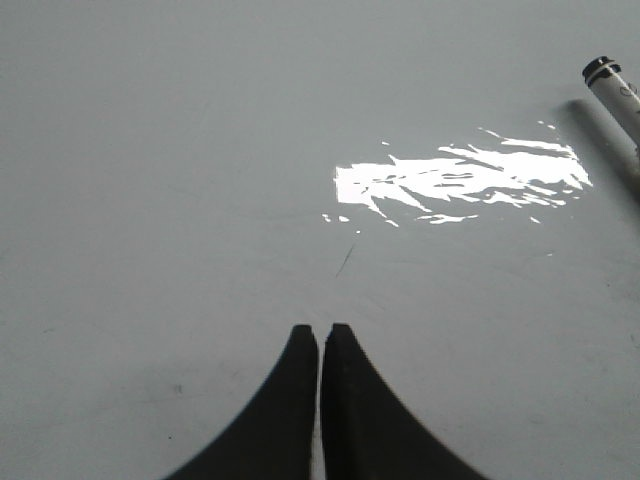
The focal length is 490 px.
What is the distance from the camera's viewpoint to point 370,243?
21.5 centimetres

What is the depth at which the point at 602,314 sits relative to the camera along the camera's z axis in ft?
0.670

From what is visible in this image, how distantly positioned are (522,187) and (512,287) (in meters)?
0.051

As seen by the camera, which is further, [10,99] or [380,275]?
[10,99]

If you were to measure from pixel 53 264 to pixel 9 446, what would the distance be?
7.1cm

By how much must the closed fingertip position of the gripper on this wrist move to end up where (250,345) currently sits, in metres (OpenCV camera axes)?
(-0.028, 0.017, 0.080)

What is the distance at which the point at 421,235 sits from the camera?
218 millimetres

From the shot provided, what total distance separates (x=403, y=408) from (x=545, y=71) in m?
0.232

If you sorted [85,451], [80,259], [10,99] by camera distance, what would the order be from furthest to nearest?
[10,99] > [80,259] > [85,451]

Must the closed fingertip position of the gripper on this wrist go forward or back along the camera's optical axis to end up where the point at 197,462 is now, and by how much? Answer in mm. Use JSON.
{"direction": "back", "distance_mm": 53}

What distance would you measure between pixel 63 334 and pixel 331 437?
0.151 meters

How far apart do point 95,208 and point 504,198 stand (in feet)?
0.607

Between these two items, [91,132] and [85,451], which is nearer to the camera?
[85,451]

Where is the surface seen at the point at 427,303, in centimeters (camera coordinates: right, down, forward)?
(4.4, 3.4, 20.4)

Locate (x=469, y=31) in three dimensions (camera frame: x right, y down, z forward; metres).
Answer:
(0.079, -0.101, 0.265)

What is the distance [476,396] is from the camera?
0.188 metres

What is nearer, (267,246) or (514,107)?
(267,246)

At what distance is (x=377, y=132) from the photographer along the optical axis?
0.790ft

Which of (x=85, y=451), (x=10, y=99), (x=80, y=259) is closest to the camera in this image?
(x=85, y=451)

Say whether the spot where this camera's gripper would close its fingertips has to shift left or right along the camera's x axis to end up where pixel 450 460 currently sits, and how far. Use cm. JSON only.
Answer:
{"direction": "right", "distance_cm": 1.8}

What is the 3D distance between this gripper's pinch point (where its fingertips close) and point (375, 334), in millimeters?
85

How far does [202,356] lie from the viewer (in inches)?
7.68

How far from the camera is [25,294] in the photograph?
0.206 m

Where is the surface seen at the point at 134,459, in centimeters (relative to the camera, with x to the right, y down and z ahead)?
(-6.7, 8.7, 18.0)

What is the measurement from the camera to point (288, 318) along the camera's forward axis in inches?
7.90

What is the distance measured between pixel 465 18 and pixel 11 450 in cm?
28.5

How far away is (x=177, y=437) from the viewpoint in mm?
183
